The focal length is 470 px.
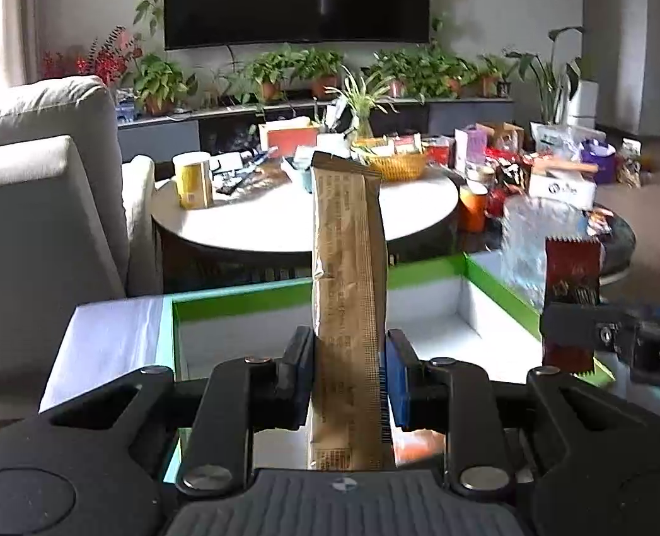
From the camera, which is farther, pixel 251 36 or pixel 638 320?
pixel 251 36

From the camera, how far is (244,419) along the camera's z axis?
8.1 cm

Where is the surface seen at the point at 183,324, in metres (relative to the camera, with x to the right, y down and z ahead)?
(-0.122, 0.048, 0.379)

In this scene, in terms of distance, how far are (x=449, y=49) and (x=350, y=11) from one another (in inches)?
28.61

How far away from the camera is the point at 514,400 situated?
0.092m

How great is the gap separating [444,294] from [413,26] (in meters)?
2.618

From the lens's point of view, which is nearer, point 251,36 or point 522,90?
point 251,36

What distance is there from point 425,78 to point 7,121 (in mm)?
2489

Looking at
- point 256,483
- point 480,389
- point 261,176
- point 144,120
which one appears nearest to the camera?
point 256,483

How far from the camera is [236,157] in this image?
3.957ft

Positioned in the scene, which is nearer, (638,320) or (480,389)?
(480,389)

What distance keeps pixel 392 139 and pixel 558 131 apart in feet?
6.849

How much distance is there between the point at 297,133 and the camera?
130.9 cm

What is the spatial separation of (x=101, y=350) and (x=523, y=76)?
316.0 cm

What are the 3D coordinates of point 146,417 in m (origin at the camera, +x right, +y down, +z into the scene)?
(-0.034, 0.028, 0.080)

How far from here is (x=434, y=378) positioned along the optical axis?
10.6cm

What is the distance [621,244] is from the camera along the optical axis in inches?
39.72

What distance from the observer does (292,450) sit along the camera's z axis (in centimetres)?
31.6

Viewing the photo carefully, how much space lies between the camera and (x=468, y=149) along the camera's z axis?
8.158 feet

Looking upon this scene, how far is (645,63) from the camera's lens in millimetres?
3227

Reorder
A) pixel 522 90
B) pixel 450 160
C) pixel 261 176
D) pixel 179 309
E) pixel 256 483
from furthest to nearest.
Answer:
pixel 522 90 → pixel 450 160 → pixel 261 176 → pixel 179 309 → pixel 256 483

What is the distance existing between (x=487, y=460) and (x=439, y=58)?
9.539 feet

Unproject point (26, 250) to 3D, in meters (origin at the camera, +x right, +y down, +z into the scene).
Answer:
(-0.410, -0.015, 0.545)
